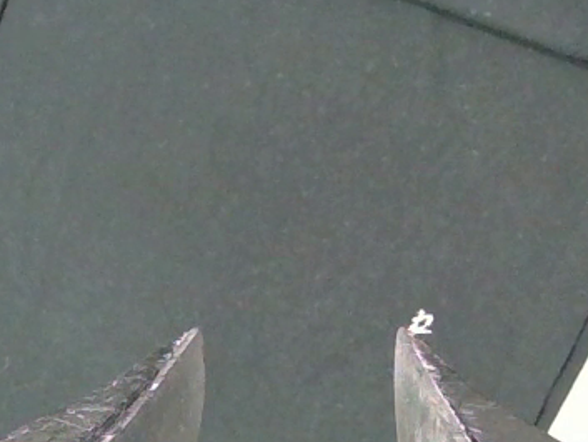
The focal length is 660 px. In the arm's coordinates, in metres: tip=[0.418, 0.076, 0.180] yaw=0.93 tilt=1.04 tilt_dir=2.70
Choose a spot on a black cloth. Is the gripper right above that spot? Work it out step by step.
Black cloth: pixel (290, 110)
Spot straight below the gripper: (427, 349)
Offset right in the picture: about -0.068 m
Offset up in the picture: about 0.123 m
Picture right, in the arm's axes = (cos(yaw), sin(yaw)) = (cos(0.93), sin(0.93)) = (0.598, 0.802)
Picture up, in the arm's axes = (-sin(yaw), cos(yaw)) = (-0.802, 0.598)
Move = offset right * picture right + offset up * picture up = -0.068 * (0.598, 0.802) + 0.123 * (-0.802, 0.598) = (-0.139, 0.019) m
New position = tip + move = (0.418, 0.076) + (-0.139, 0.019) = (0.279, 0.095) m
Distance to move = sqrt((-0.139)^2 + 0.019^2) = 0.140 m
Lined up (within 0.02 m)? 0.140 >= 0.02, so no
